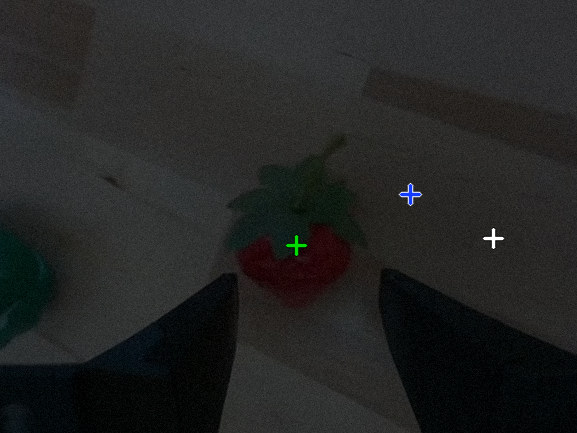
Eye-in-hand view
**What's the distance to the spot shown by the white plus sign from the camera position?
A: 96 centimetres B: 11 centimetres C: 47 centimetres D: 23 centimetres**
B

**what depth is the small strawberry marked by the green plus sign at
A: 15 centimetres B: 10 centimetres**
B

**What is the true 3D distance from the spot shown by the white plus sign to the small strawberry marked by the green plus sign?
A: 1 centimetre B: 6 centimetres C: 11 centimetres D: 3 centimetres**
B

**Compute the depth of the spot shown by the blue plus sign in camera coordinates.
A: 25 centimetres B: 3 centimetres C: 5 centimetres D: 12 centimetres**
D

